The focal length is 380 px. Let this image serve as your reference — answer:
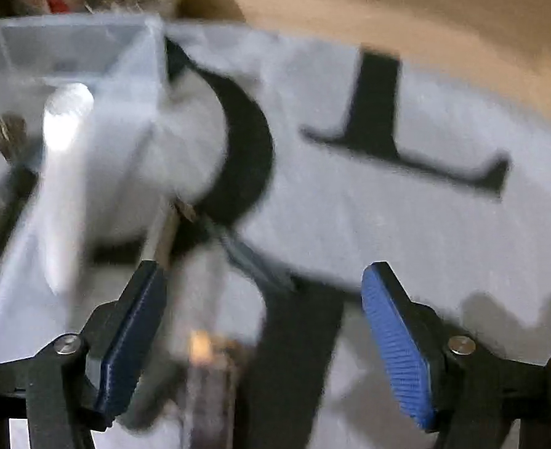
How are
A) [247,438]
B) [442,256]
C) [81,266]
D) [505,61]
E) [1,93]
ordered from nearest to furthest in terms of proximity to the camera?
[247,438], [81,266], [442,256], [1,93], [505,61]

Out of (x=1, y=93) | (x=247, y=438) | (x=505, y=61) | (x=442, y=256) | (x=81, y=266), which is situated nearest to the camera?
(x=247, y=438)

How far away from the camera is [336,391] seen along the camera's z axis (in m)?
0.180

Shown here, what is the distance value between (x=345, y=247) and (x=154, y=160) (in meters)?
0.145

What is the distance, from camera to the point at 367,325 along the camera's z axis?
20.2cm

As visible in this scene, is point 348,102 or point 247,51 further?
point 247,51

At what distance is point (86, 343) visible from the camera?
0.075m

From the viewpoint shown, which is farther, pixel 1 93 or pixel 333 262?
pixel 1 93

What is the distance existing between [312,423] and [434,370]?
0.122 metres

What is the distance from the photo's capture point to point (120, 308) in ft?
0.284

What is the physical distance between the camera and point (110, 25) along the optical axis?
23.3 centimetres

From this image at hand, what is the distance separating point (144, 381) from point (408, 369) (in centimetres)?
14.2

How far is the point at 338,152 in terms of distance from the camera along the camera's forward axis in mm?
273

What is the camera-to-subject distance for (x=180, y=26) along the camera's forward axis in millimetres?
342

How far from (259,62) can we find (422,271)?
0.231 m

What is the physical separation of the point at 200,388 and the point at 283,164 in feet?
0.526

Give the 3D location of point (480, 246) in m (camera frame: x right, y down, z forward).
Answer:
(0.140, 0.019, 0.233)

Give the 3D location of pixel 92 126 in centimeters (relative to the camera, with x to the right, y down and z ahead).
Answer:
(-12.5, -6.4, 23.1)

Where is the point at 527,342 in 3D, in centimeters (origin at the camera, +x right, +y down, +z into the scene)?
(15.8, 8.0, 19.2)

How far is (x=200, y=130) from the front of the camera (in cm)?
27.7

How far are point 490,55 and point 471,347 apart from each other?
38.6cm

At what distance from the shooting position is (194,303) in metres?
0.203

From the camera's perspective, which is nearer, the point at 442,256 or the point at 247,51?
the point at 442,256
